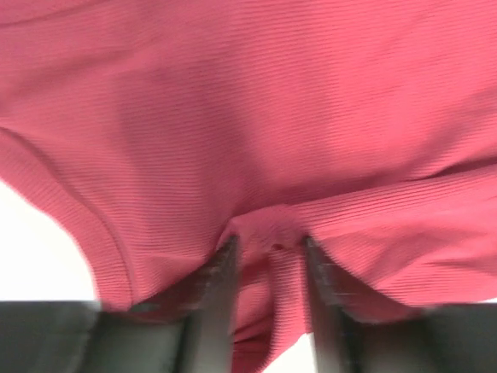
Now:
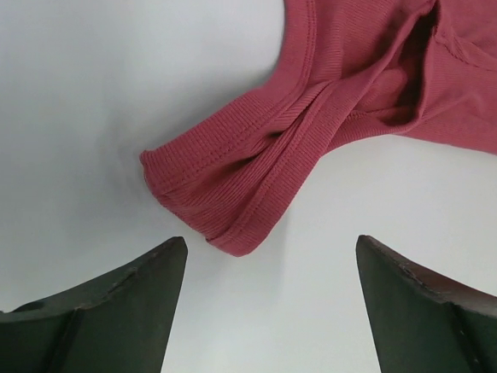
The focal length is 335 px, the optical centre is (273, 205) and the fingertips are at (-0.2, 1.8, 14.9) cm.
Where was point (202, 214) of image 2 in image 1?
out of view
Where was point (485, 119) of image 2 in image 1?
[484, 263]
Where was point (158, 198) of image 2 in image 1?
out of view
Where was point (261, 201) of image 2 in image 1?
out of view
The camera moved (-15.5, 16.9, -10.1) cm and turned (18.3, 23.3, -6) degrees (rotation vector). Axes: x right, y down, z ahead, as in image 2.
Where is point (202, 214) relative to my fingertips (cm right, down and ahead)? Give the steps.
Match in image 1: out of view, so can't triangulate
Estimated depth ~ 16.4 cm
Right of the camera = (x - centre x) * depth / focal length = (202 - 273) * 16.4 / 335 = -3.5 cm
Down from the camera = (y - centre y) * depth / focal length = (214 - 205) * 16.4 / 335 = 0.4 cm
Offset = (right, down, depth) - fingertips = (-3.5, 0.4, 16.4) - (-0.2, 1.8, 14.9) = (-3.3, -1.4, 1.5) cm
Between the fingers? no
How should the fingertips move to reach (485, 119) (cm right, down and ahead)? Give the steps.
Match in image 1: (484, 263)
Lens distortion: small
Without the rotation = (484, 263) rotated by (-18.3, -23.3, 6) degrees = (326, 381)
Disparity in y = 381 - 119 = 262 px
Pixels from centre = 381 - 205 = 176 px
Depth = (focal length * move down - pixels from centre * move ahead) / disparity = (335 * 16.9 - 176 * (-10.1)) / 262 = (5661.5 - (-1777.6)) / 262 = 7439.1 / 262 = 28.4 cm
Right of the camera ~ 18.2 cm
Down from the camera ~ -7.4 cm
Offset = (right, down, depth) - fingertips = (18.2, -7.4, 28.4) - (-0.2, 1.8, 14.9) = (18.4, -9.2, 13.5) cm
Between the fingers? no
